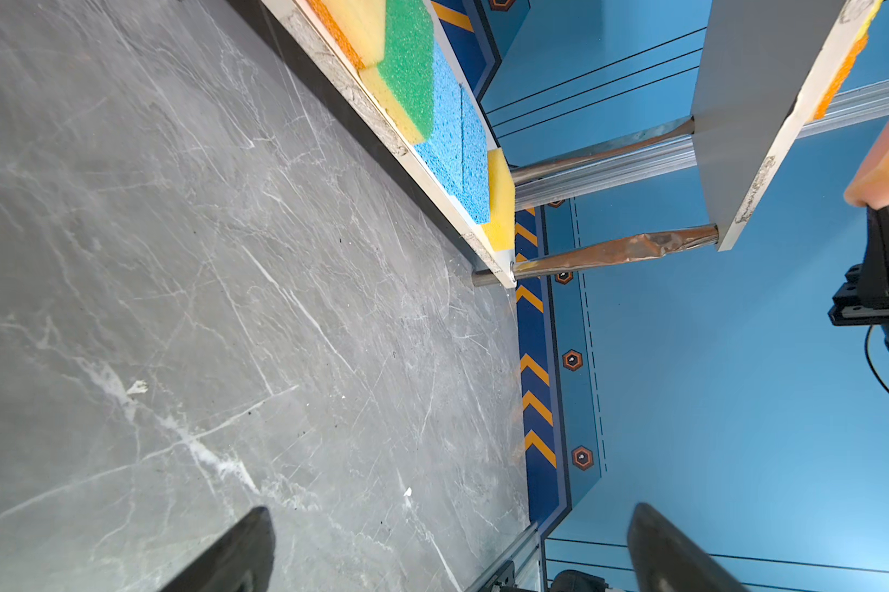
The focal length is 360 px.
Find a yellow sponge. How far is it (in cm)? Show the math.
Position in the image: (500, 231)
Edge pixels: (498, 149), (498, 250)
Apparent size = 250 − 149 = 101 px
True size ≈ 12.2 cm
Depth = focal length × true size ÷ apparent size = 360 × 12.2 ÷ 101 = 43.5 cm
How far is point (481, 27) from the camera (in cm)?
57.3
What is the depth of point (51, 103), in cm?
15.0
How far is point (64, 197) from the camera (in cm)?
15.0
